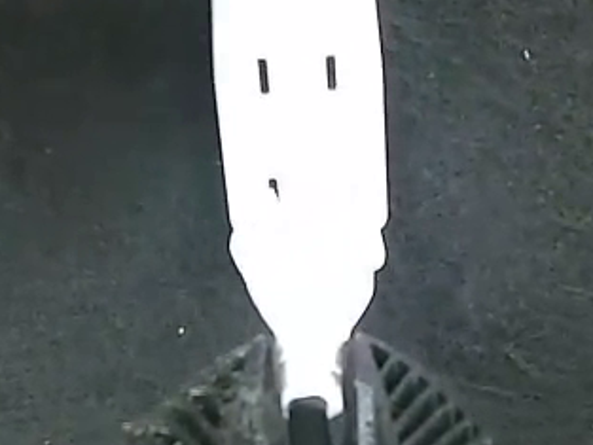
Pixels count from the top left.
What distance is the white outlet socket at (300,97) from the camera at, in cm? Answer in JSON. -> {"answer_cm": 14.5}
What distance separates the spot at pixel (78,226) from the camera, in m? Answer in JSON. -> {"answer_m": 0.186}
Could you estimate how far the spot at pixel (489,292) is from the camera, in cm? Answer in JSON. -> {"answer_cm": 19.0}
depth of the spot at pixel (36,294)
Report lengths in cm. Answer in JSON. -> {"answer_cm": 19.3}
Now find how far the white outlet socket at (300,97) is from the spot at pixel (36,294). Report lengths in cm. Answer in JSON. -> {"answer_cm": 8.3}
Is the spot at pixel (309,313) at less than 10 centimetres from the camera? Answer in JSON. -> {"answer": false}
